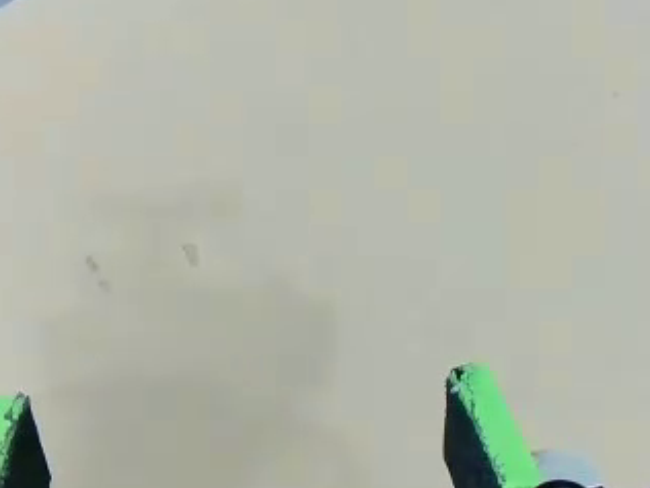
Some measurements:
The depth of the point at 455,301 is 0.42 metres.
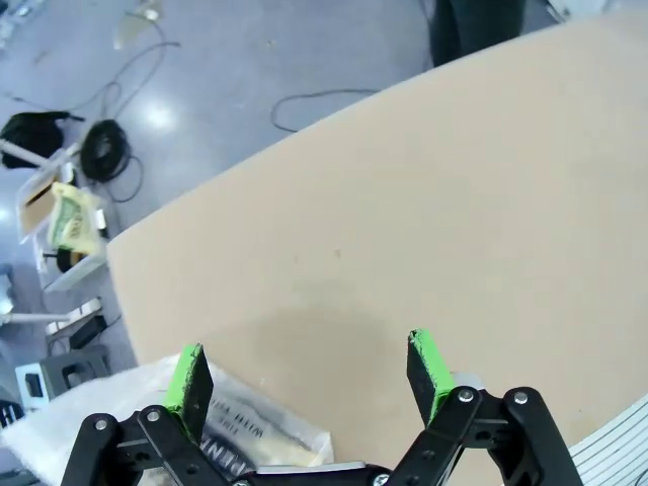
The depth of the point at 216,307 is 0.52 metres.
